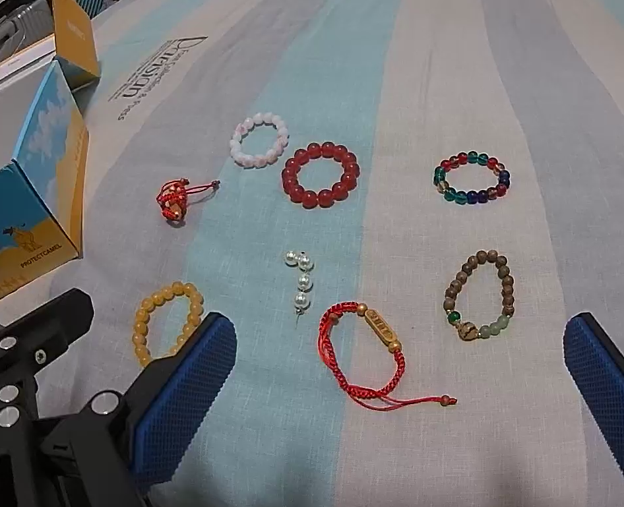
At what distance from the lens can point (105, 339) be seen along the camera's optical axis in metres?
0.297

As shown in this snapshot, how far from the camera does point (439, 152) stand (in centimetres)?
35.3

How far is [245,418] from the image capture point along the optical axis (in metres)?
0.249

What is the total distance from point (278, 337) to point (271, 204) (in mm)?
123

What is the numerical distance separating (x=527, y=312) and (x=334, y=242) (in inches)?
6.01

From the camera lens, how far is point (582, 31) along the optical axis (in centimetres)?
49.0

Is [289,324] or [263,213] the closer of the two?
[289,324]

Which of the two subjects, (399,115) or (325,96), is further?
(325,96)

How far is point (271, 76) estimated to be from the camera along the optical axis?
1.611ft

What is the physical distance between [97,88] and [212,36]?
21.9 centimetres

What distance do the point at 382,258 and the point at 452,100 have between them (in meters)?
0.223

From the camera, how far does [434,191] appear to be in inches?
12.84

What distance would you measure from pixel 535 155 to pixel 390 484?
31.0cm

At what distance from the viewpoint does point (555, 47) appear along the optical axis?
46.5 cm

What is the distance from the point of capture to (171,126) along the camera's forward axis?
0.453 meters

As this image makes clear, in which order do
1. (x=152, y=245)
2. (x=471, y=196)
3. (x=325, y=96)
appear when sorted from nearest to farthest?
(x=471, y=196)
(x=152, y=245)
(x=325, y=96)

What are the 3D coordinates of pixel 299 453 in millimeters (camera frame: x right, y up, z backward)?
(-13, -122, -229)

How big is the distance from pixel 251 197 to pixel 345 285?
0.125 m

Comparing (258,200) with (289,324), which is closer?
(289,324)

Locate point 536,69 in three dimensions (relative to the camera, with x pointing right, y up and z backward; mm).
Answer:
(283, 238, -428)

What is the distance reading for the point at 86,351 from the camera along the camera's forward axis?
0.293 m

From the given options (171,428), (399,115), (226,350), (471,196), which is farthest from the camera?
(399,115)

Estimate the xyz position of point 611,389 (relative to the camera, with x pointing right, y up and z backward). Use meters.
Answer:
(0.064, -0.033, -0.069)
